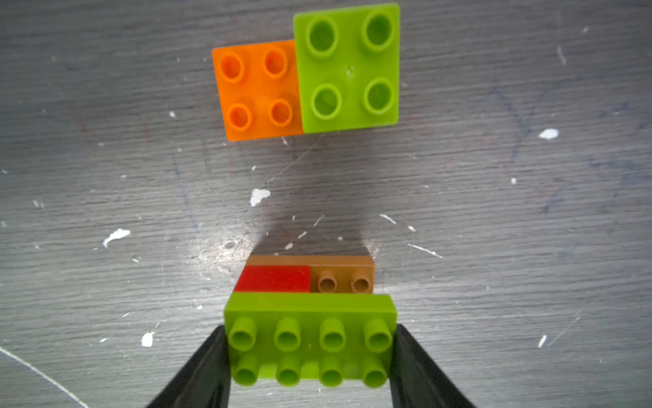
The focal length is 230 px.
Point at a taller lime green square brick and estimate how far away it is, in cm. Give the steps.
Position in the image: (347, 41)
Opposite edges: (298, 73), (399, 63)
Span in pixels = sqrt((399 - 298)**2 + (73 - 63)**2) = 101 px
Actual span ~ 2.9 cm
Distance = focal length * actual span / span in pixels = 230 * 2.9 / 101 = 6.6 cm
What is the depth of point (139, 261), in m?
0.117
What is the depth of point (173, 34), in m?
0.089
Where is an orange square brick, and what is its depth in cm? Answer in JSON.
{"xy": [256, 77], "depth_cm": 8.4}
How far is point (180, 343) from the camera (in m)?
0.131
